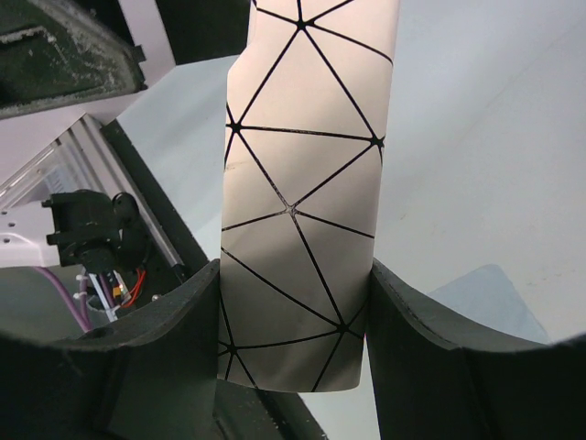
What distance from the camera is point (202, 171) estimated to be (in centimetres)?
55.4

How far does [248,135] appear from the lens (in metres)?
0.116

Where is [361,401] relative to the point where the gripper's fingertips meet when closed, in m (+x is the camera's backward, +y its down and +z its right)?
(-0.253, 0.186, 0.074)

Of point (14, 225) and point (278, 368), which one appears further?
point (14, 225)

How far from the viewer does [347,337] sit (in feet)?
0.411

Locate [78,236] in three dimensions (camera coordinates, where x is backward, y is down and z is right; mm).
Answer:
(-398, 16, -246)

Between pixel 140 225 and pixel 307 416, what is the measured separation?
1.140 feet

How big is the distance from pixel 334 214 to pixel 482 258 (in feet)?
1.174

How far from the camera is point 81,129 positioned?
2.132 feet

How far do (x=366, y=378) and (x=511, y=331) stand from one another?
6.52 inches

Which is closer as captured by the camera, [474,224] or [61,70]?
[61,70]

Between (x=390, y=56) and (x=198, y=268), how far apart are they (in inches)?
17.54

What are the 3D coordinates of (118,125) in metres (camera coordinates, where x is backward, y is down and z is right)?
(-0.638, -0.175, -0.321)

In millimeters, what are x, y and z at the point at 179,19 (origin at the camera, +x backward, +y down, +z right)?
(-195, -112, -65)

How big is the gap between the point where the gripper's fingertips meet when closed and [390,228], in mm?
324

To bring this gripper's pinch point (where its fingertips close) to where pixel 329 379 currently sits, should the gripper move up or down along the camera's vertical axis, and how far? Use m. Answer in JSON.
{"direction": "down", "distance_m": 0.039}

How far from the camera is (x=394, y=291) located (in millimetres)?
102

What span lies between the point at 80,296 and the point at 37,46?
50.9 cm

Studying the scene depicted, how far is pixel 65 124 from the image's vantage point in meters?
0.654

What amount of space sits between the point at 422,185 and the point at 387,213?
5.6cm

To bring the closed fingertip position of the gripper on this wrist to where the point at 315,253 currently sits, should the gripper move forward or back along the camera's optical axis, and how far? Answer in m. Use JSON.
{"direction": "back", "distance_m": 0.029}

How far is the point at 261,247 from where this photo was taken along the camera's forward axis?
0.393ft

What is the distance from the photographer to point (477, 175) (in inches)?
17.36

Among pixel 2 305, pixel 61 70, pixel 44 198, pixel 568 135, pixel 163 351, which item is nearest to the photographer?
pixel 163 351

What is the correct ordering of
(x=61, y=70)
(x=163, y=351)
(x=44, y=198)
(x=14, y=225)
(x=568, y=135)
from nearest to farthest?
(x=163, y=351), (x=61, y=70), (x=14, y=225), (x=568, y=135), (x=44, y=198)

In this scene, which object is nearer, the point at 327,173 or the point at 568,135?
the point at 327,173

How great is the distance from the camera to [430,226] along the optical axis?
0.438 meters
